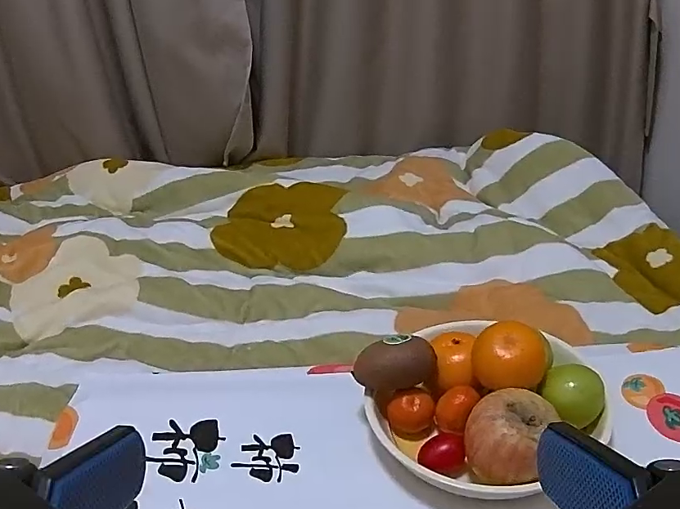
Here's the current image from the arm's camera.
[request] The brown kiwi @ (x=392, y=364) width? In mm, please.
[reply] It's about 41 millimetres across.
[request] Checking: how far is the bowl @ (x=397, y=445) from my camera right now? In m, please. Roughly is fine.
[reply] Depth: 0.46 metres.
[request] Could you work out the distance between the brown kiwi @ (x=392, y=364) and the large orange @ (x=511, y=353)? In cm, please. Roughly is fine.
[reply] Approximately 9 centimetres.
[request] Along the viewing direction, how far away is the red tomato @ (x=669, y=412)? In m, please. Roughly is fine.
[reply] I'd say 0.48 metres.
